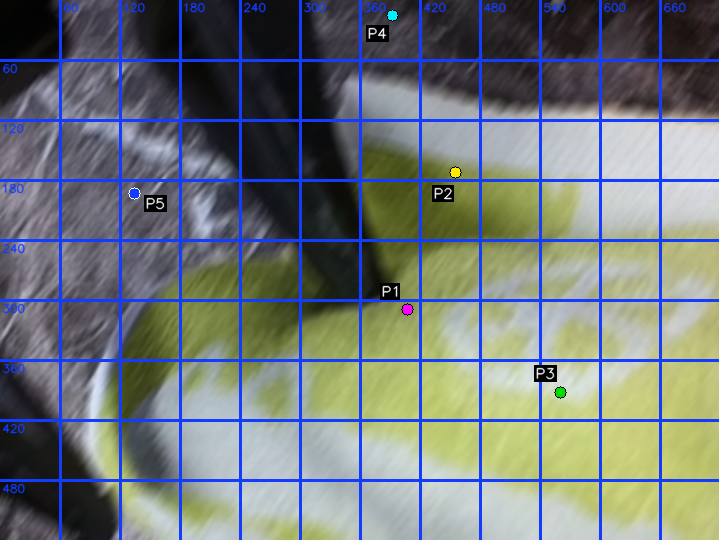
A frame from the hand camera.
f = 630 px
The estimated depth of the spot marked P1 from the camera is 8.6 cm.
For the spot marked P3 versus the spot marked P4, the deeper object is the spot marked P4.
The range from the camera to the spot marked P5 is 21.0 cm.
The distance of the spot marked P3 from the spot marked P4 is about 15.2 cm.
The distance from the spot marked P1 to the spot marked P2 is 6.0 cm.
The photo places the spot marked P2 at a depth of 13.7 cm.
